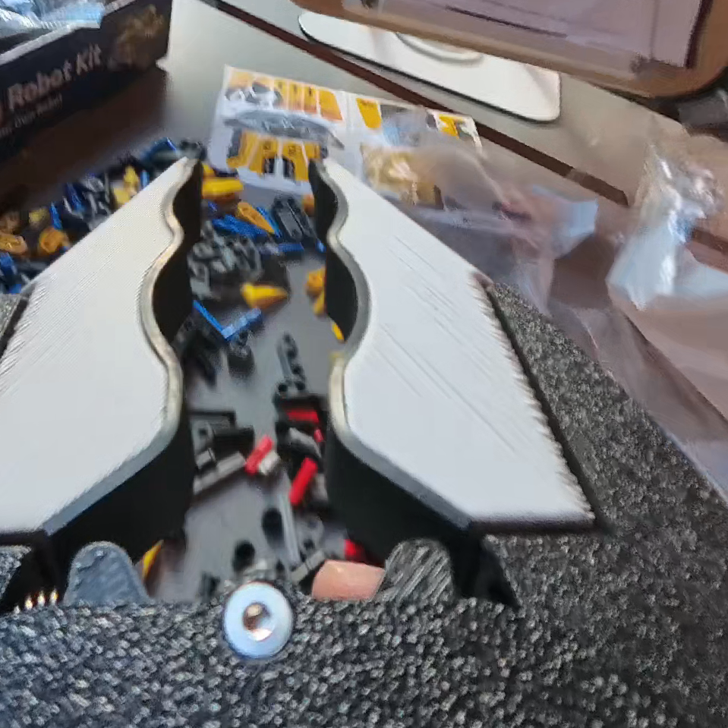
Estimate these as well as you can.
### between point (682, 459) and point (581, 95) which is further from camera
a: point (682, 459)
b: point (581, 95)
b

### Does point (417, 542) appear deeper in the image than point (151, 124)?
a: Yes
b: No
b

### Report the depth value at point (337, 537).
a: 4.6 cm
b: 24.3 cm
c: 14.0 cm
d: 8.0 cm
b

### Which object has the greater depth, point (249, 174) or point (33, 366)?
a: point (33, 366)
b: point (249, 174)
b

